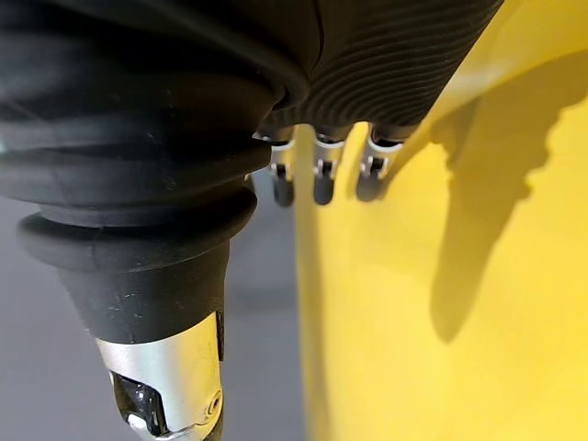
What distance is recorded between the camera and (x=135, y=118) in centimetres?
4.2

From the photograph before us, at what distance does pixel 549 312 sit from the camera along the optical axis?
4.25 inches

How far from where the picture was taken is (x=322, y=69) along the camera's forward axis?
0.232ft

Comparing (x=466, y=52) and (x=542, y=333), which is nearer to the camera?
(x=466, y=52)

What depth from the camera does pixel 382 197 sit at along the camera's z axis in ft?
0.680

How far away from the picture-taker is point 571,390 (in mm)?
98

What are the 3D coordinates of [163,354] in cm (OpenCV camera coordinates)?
(-3.1, 3.1, 7.0)

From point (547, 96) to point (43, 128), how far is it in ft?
0.618

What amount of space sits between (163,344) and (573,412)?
0.501 ft

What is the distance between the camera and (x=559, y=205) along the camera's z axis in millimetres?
118

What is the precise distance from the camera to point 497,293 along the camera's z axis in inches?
5.21

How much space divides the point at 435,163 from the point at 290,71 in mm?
151

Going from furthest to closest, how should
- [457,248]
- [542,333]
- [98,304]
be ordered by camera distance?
[457,248] → [542,333] → [98,304]

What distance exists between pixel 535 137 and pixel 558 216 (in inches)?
1.65

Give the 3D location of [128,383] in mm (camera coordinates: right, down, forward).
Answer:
(-41, 39, 72)

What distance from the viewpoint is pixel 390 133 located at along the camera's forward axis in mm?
114

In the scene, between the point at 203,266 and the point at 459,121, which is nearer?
the point at 203,266

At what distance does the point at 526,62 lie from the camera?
5.38 inches

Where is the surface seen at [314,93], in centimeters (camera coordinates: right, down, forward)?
(0.8, -4.0, 8.1)

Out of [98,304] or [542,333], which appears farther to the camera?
[542,333]

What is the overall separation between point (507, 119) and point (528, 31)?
0.041 m

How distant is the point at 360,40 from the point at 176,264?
0.064m

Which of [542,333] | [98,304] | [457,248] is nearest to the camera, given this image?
[98,304]
